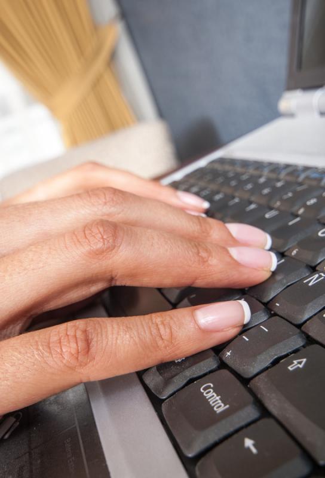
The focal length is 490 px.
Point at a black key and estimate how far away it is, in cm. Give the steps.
Position in the image: (209, 411)
Edge pixels: (171, 429), (247, 391)
Span in pixels = sqrt((247 - 171)^2 + (429 - 391)^2) = 85 px
Actual span ≈ 1.6 cm
Distance = focal length * actual span / span in pixels = 490 * 1.6 / 85 = 9.2 cm
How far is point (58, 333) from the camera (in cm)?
11.2
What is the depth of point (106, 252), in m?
0.126
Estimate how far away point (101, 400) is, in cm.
10.6
